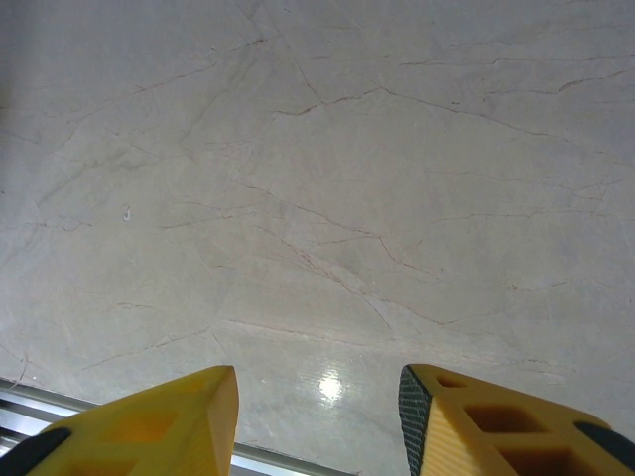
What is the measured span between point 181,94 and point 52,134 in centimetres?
12.7

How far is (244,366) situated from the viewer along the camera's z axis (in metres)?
0.276

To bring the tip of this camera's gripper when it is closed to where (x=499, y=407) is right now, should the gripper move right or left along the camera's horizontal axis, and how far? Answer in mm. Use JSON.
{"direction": "right", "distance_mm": 32}

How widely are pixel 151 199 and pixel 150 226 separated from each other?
0.020 metres

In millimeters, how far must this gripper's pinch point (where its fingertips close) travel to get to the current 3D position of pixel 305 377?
179

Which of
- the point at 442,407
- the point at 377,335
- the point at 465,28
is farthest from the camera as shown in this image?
the point at 377,335

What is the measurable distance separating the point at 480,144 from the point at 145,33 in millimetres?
235

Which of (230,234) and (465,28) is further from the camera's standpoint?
(230,234)

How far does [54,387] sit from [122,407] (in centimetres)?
35.3

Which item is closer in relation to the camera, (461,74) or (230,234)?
(461,74)

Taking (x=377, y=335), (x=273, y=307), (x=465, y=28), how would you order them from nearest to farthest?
(x=465, y=28) < (x=377, y=335) < (x=273, y=307)

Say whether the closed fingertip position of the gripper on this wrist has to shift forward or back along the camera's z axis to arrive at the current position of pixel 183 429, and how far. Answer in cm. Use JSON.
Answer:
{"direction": "back", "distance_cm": 3.0}

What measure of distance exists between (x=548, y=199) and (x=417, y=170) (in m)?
0.069

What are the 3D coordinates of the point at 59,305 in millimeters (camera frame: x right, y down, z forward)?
(-217, 57, 330)

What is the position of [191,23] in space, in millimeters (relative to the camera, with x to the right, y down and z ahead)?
(-80, -144, 257)

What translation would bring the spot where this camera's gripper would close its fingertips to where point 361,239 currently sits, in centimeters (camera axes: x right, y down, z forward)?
(2.8, -3.5, 14.5)

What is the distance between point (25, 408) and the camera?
1.185ft

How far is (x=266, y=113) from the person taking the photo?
9.76 inches

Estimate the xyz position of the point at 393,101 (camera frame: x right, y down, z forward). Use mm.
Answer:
(46, -79, 222)

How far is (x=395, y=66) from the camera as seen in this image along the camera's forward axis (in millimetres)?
219

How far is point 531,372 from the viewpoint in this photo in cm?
21.6

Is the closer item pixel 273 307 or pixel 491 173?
pixel 491 173

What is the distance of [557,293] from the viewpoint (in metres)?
0.207

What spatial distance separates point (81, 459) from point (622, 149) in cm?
24.1

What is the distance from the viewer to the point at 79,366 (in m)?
0.331

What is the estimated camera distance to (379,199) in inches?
9.11

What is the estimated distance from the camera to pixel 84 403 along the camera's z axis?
335mm
